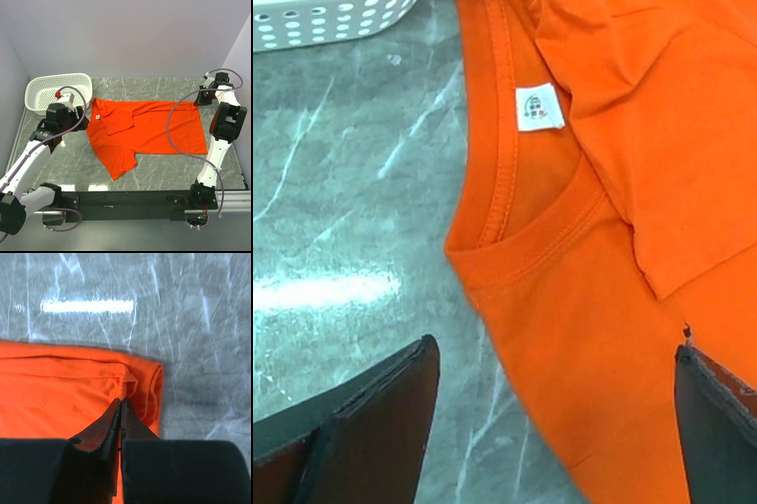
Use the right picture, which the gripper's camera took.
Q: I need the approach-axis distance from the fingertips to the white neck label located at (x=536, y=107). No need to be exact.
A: 20 centimetres
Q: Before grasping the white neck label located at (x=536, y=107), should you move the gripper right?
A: no
